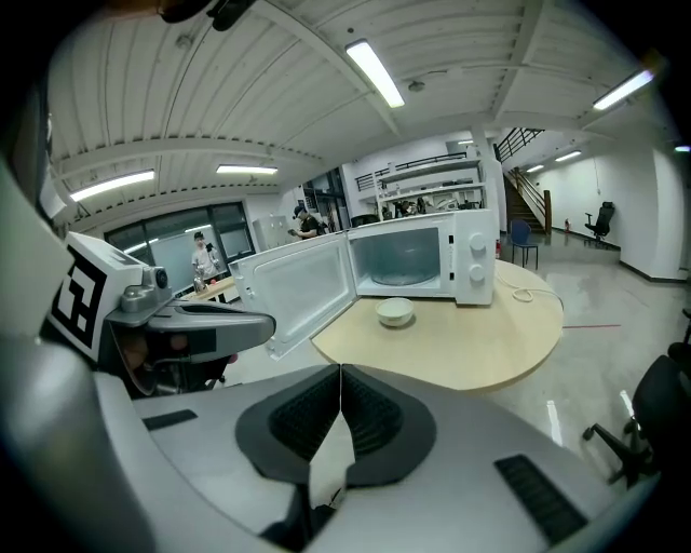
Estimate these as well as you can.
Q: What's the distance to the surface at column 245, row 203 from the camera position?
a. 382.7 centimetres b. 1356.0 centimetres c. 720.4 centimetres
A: a. 382.7 centimetres
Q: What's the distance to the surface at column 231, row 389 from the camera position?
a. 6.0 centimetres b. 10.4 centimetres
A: a. 6.0 centimetres
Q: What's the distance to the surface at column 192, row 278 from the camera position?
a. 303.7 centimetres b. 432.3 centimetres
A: a. 303.7 centimetres
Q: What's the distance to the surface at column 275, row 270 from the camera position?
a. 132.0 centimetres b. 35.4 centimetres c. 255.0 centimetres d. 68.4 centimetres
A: b. 35.4 centimetres
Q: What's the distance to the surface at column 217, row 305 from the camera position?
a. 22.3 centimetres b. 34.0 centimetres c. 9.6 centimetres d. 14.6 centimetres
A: d. 14.6 centimetres
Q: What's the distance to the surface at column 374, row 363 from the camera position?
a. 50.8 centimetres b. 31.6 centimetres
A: b. 31.6 centimetres
